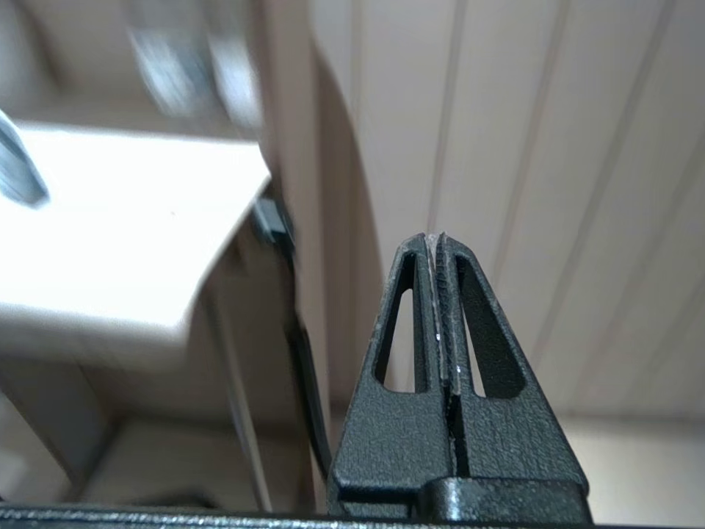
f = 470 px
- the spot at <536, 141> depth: 65 cm
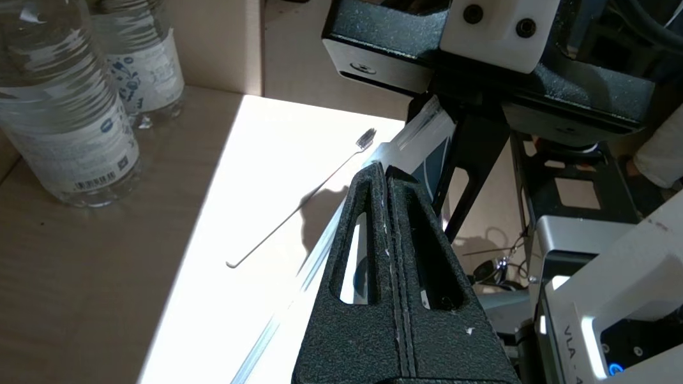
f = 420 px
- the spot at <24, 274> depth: 27 cm
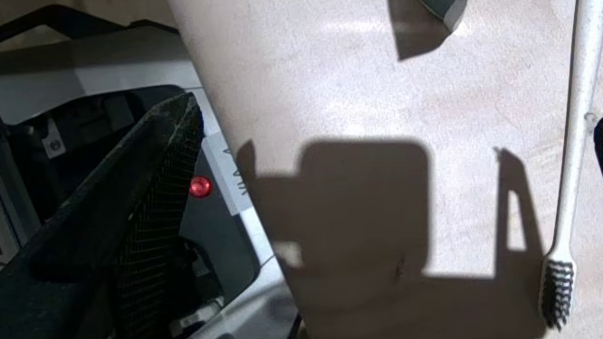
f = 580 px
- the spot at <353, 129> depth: 21 cm
